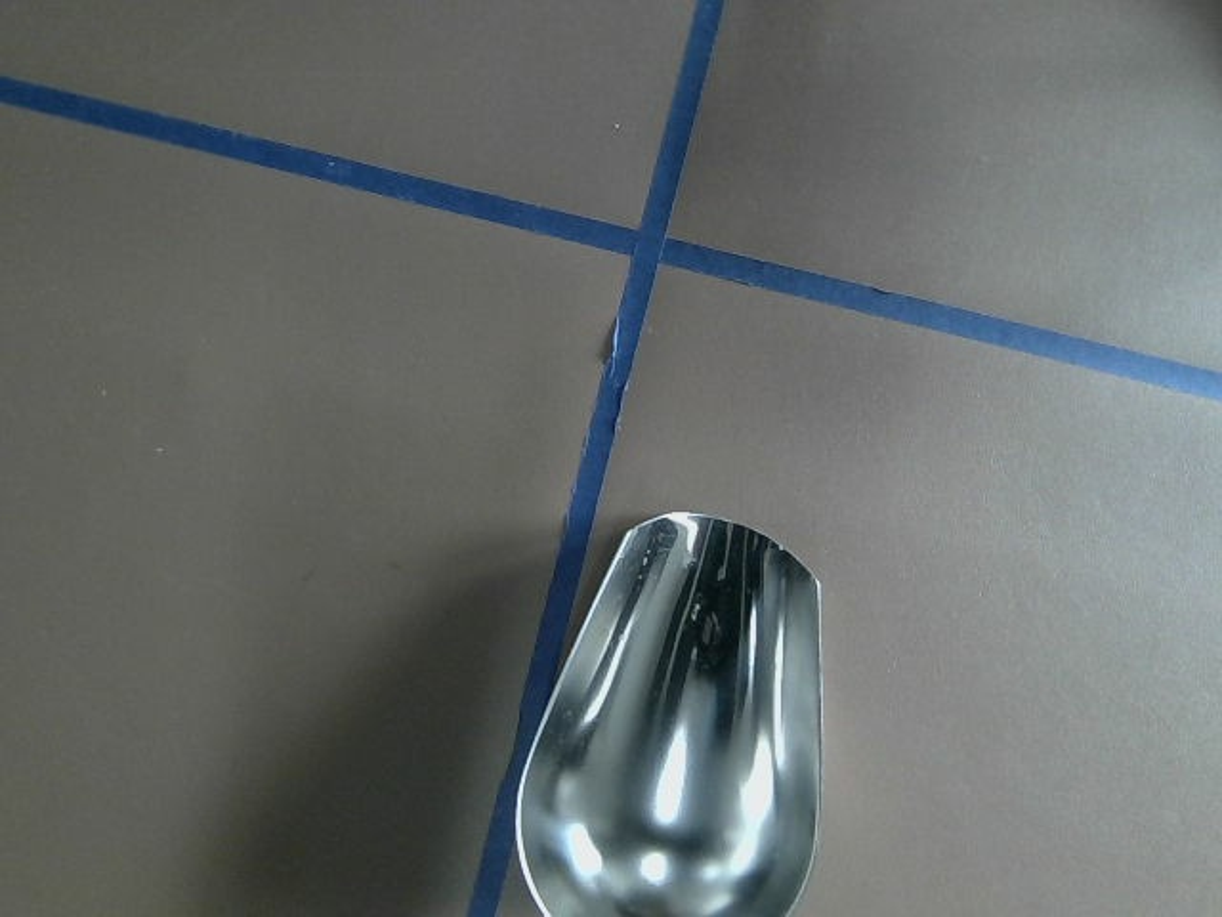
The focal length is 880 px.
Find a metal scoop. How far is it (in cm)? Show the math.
Position in the image: (676, 747)
Edges: (545, 714), (820, 714)
Size in the image = 820 - 545 = 275 px
Actual size ≈ 9.2 cm
Depth = focal length * actual size / size in the image = 880 * 9.2 / 275 = 29.4 cm
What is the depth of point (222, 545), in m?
0.32
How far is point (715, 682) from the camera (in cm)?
30.2
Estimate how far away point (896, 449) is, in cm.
32.6
